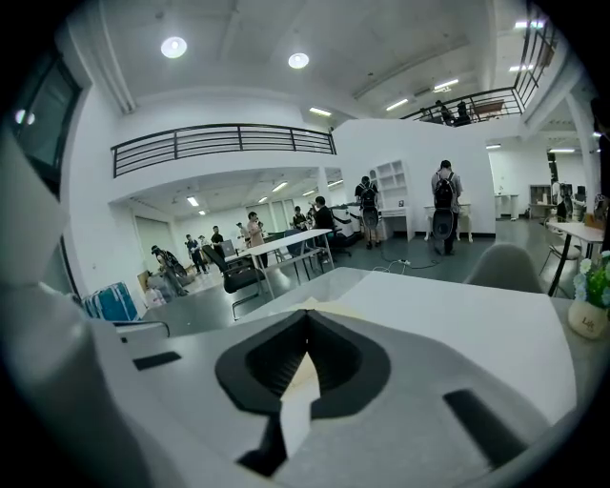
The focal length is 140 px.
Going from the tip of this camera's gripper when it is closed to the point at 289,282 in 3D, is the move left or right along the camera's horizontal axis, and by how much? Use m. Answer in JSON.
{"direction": "left", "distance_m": 0.299}

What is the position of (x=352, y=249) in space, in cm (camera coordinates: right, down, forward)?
(110.8, 25.5, 341.3)

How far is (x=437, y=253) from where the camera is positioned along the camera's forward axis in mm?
2038

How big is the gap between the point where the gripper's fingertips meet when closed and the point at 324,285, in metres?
0.577

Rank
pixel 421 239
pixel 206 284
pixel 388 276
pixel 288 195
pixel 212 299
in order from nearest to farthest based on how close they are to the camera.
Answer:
pixel 388 276 < pixel 212 299 < pixel 421 239 < pixel 206 284 < pixel 288 195

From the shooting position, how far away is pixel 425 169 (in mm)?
2572

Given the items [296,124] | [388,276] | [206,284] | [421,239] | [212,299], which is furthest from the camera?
[296,124]

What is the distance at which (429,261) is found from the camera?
6.195 ft

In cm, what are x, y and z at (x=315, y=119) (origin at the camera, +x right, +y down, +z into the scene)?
(38.8, -558.8, 561.2)

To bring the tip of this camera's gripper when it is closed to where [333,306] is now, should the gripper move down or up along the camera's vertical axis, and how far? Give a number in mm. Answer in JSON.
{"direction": "down", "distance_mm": 190}

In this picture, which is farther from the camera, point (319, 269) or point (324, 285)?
point (319, 269)

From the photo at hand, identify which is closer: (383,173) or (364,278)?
(364,278)

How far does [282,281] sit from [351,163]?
4015mm

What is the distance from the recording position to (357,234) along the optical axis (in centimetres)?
394.7

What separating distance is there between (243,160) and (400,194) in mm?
4024

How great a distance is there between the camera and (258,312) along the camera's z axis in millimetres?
544

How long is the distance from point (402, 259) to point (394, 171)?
2.330 meters

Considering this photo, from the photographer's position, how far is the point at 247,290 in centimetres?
251.9

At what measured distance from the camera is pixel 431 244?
7.993ft

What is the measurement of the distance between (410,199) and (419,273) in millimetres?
2181

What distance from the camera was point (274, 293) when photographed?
2184mm

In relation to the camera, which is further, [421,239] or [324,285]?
[421,239]

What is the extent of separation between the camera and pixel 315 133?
4293 mm

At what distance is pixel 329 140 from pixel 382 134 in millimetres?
2068

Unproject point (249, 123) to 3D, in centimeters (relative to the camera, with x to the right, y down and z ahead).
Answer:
(-154.3, -310.1, 310.5)

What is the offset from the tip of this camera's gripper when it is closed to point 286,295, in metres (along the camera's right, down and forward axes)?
(-0.087, 0.211, 0.528)

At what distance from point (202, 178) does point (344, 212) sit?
3594mm
